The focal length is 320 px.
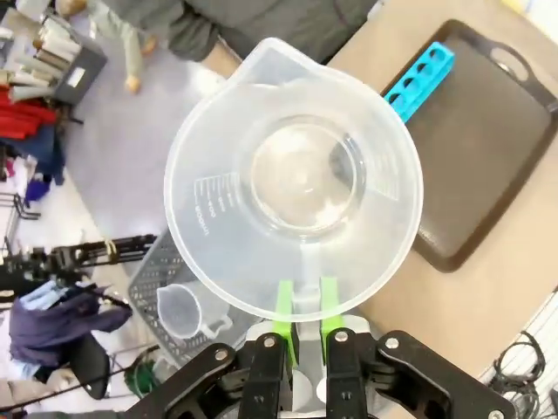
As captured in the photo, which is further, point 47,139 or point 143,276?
point 47,139

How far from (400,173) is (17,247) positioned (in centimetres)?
384.1

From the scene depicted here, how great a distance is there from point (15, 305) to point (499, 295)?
205.7cm

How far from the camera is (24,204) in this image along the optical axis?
2.319m

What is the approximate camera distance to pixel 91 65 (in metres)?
2.032

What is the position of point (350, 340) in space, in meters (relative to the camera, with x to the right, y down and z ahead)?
(0.023, 0.043, 0.101)

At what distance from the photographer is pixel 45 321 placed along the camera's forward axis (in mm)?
1317

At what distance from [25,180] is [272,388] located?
10.135ft

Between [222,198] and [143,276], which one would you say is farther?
[143,276]

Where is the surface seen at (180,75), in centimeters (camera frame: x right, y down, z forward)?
(-64.1, -88.9, 182.5)

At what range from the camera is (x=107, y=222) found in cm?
198.9

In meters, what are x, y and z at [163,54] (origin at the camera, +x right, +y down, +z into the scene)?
(-0.814, -1.107, 1.897)

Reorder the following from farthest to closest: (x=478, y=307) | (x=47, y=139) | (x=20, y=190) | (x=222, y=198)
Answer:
(x=20, y=190)
(x=47, y=139)
(x=478, y=307)
(x=222, y=198)

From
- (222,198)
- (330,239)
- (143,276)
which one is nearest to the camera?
(222,198)

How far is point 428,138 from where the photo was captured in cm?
49.0

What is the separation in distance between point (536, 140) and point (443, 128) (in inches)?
7.32

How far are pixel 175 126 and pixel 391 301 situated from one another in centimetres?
169.6

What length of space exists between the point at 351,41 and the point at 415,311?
0.514 m

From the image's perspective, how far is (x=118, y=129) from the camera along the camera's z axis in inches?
78.98

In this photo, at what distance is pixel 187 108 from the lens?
5.870 feet

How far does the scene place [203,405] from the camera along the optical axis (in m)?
0.091

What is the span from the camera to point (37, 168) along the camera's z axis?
7.040 ft

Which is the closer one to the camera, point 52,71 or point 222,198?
point 222,198
